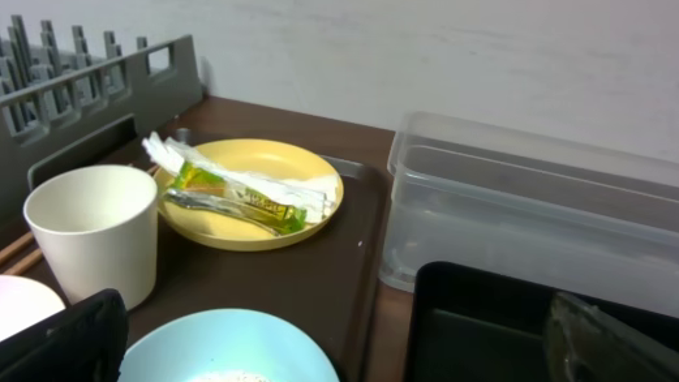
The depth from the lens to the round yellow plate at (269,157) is 49.2 cm.
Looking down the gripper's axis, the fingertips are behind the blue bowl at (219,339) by 11.2 cm.
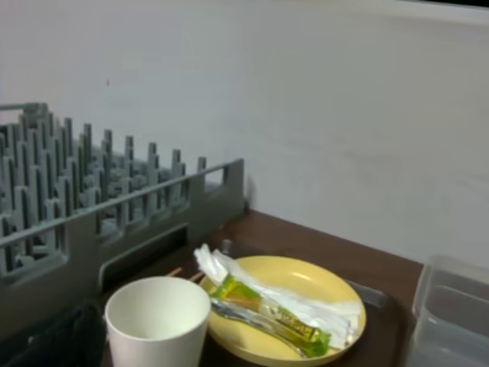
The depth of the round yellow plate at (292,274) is 51.7 cm.
